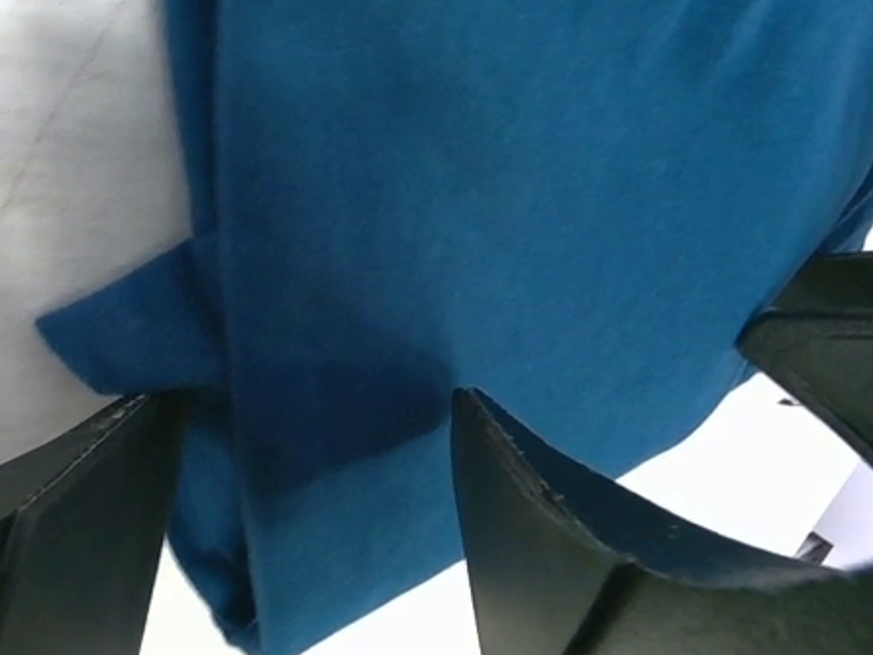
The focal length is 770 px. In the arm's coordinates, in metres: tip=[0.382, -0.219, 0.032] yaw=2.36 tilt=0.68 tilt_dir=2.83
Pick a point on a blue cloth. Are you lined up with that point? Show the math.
Blue cloth: pixel (530, 99)
Spot straight below the gripper: (311, 401)
Offset right in the image ≈ 0.047 m
Offset up in the image ≈ 0.052 m
Image right, in the arm's axes = (cos(yaw), sin(yaw)) = (cos(2.36), sin(2.36)) = (-0.710, 0.704)
Image up, in the arm's axes = (-sin(yaw), cos(yaw)) = (-0.704, -0.710)
Move = offset right * image right + offset up * image up = 0.047 * (-0.710, 0.704) + 0.052 * (-0.704, -0.710) = (-0.070, -0.004) m
New position = tip + move = (0.382, -0.219) + (-0.070, -0.004) = (0.312, -0.223) m
Length of the move = sqrt((-0.070)^2 + (-0.004)^2) = 0.070 m
Lined up (within 0.02 m)? 0.070 >= 0.02, so no
